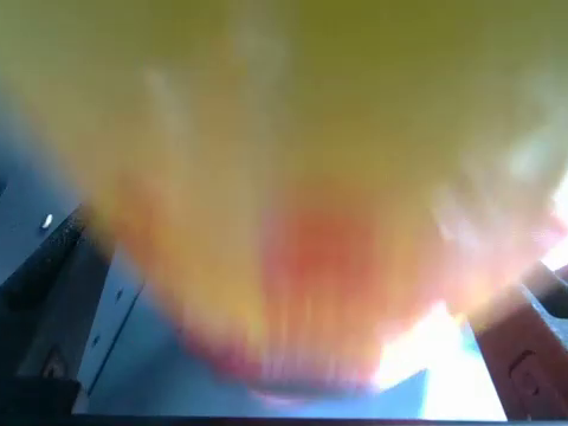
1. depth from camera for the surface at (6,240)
I'd estimate 113 millimeters.
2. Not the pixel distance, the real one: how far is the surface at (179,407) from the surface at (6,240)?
Around 116 millimeters.
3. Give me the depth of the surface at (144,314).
About 199 millimeters.
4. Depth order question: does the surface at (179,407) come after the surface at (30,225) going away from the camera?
Yes.
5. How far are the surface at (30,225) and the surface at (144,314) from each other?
Roughly 93 millimeters in a straight line.
